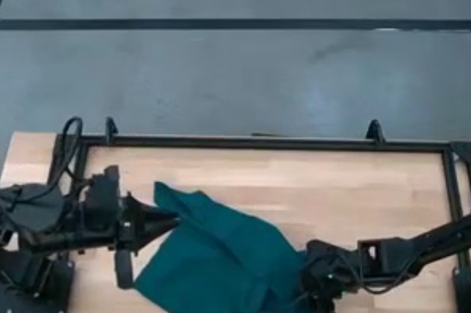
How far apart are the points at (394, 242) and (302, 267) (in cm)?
17.7
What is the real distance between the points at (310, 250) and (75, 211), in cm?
48.7
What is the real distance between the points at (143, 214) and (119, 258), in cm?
9.2
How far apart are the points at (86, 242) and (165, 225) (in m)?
0.109
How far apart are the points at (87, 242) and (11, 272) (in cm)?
30.5
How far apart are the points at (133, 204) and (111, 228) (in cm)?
5.1
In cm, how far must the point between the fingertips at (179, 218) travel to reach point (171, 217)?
1.2
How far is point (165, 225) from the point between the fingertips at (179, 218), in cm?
2.9
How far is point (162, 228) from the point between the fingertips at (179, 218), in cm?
3.5
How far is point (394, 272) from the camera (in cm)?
82.9
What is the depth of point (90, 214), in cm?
65.1
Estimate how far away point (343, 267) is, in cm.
85.5
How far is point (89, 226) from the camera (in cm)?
66.1
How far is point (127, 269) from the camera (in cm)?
64.3
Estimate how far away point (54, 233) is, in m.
0.629
